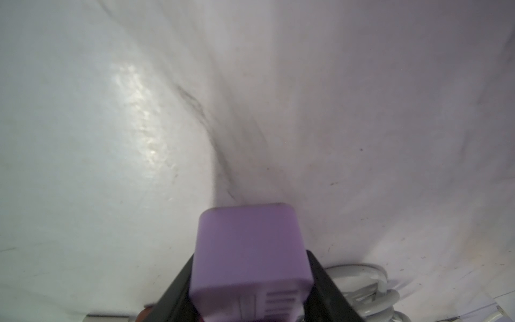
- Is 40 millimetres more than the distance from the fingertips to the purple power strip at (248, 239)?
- Yes.
